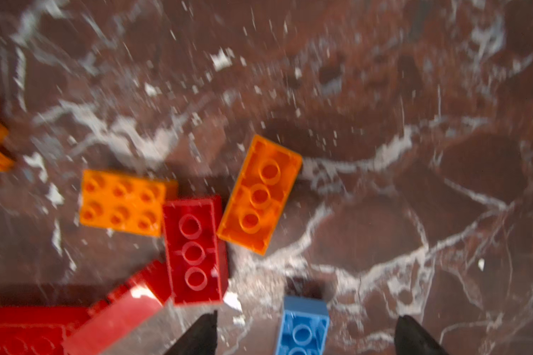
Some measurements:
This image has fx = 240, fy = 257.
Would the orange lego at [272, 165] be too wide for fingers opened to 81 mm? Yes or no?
No.
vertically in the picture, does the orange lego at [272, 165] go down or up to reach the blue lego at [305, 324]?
down
